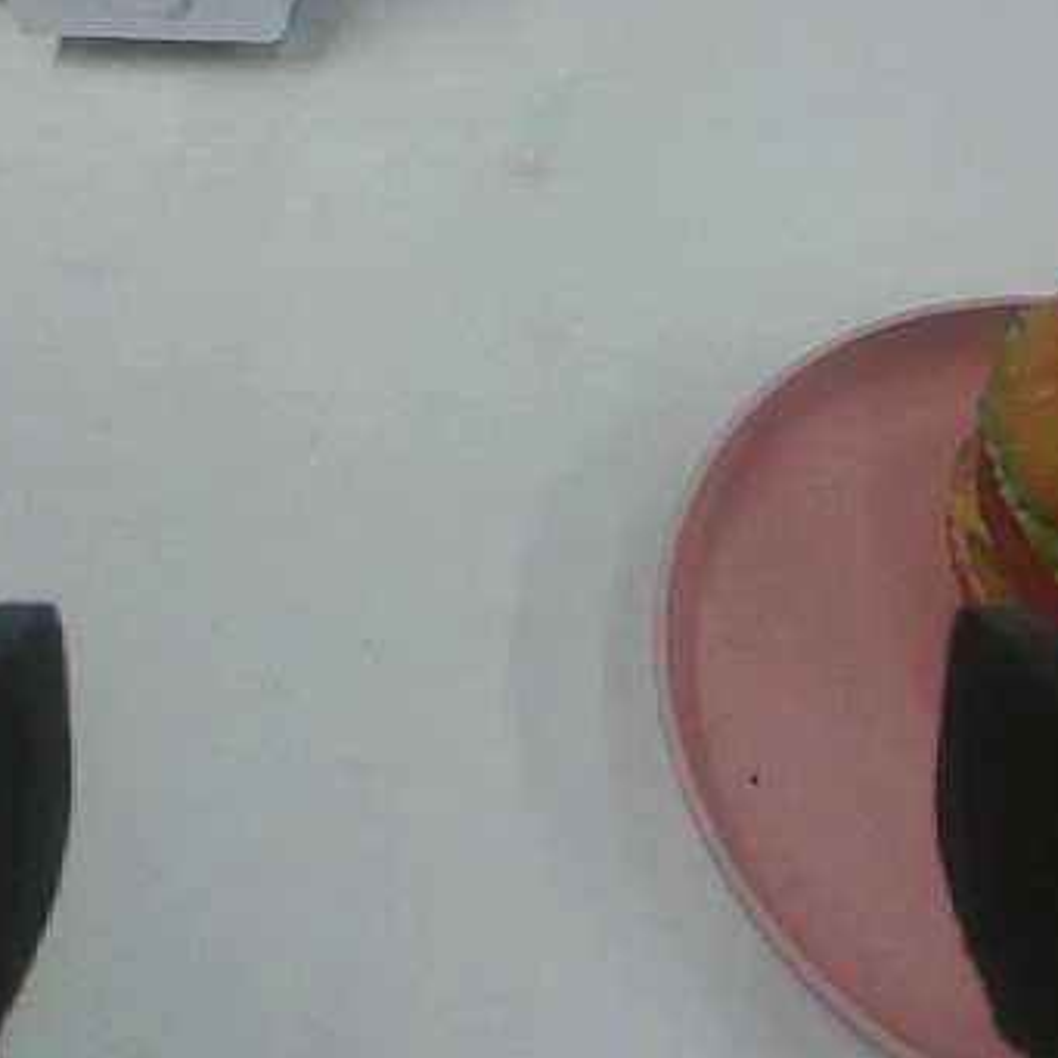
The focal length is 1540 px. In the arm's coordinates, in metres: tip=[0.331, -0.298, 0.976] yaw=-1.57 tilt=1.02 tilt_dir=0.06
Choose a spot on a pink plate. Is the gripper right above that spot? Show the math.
Pink plate: pixel (808, 693)
Spot straight below the gripper: below the image
Offset right in the image: about 0.054 m
Offset up in the image: about 0.106 m
Image right, in the arm's axes = (cos(yaw), sin(yaw)) = (cos(-1.57), sin(-1.57)) = (0.001, -1.000)
Image up, in the arm's axes = (-sin(yaw), cos(yaw)) = (1.000, 0.001)
Move = offset right * image right + offset up * image up = 0.054 * (0.001, -1.000) + 0.106 * (1.000, 0.001) = (0.106, -0.054) m
Target = tip + move = (0.331, -0.298) + (0.106, -0.054) = (0.437, -0.352) m
Distance to move = sqrt(0.106^2 + (-0.054)^2) = 0.119 m
Lined up (within 0.02 m)? 0.119 >= 0.02, so no
